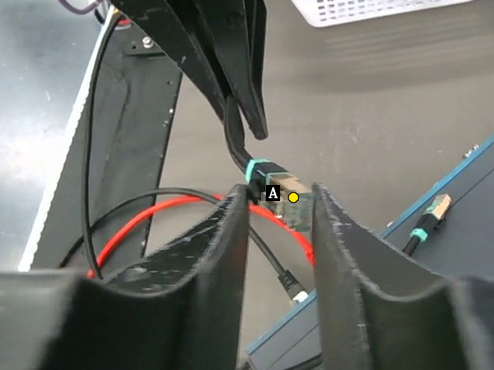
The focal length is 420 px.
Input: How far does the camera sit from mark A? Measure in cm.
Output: 13.3cm.
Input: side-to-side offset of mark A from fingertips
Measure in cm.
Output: 0.5cm right.
